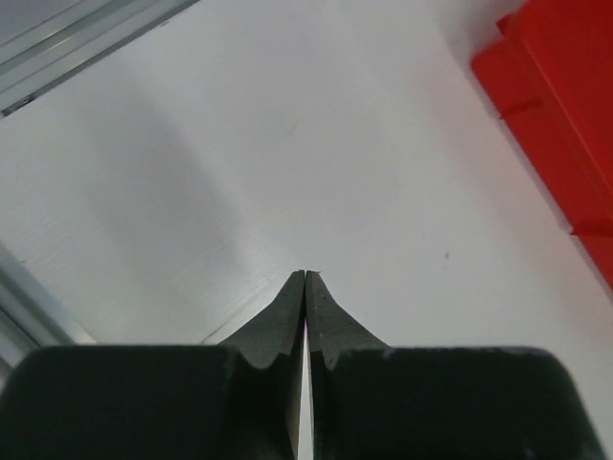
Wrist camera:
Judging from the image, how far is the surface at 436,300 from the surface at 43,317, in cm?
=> 32.1 cm
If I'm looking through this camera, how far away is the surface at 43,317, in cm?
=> 26.7 cm
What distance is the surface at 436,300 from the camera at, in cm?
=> 34.5 cm
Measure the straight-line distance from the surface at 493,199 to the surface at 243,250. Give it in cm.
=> 24.6 cm
